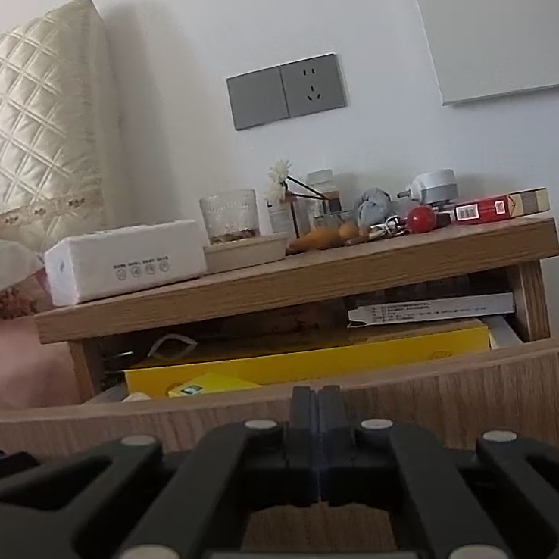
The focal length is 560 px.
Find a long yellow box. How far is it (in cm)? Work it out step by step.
Position in the image: (152, 374)
Endpoints: (127, 383), (490, 337)
Span in the image = √((490 - 127)² + (383 - 337)²) = 366 px
Actual span ≈ 27.2 cm
Depth = focal length × actual span / span in the image = 560 × 27.2 / 366 = 41.6 cm
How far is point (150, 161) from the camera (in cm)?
87.3
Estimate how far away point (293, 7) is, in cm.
82.3
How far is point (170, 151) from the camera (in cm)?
86.8
